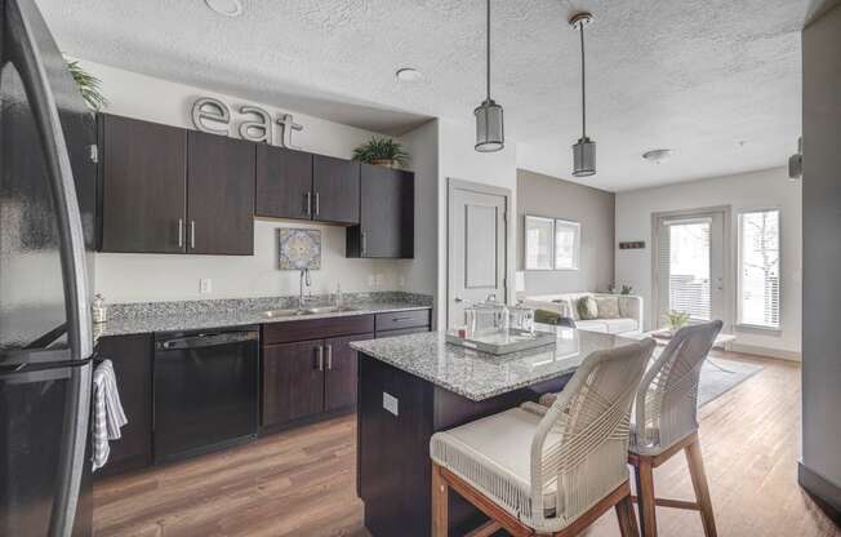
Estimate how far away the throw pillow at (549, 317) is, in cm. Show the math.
Endpoints: (534, 313), (561, 318)
Real size ≈ 25.6 cm
Size in pixels = √((561 − 534)² + (318 − 313)²) = 27 px
Focal length ≈ 390 px
Distance = focal length × real size ÷ size in pixels = 390 × 25.6 ÷ 27 = 369.8 cm
